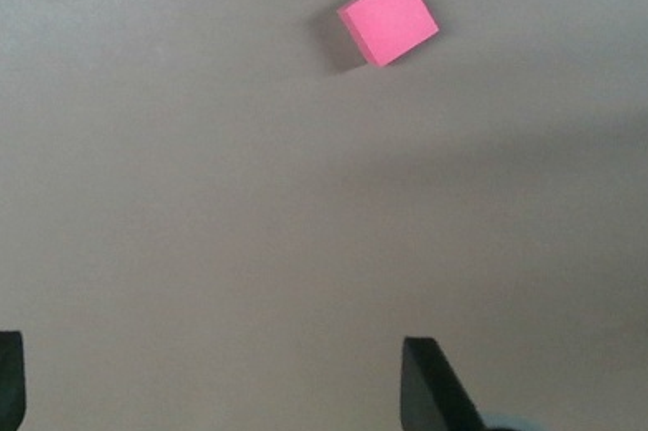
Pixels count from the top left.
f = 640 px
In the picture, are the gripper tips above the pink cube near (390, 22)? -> Nope.
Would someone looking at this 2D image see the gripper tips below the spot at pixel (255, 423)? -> Nope.
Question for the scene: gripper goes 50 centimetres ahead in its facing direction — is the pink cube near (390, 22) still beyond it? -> nope
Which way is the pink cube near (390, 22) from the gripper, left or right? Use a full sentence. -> Horizontally, the pink cube near (390, 22) is offset from the gripper to the right.
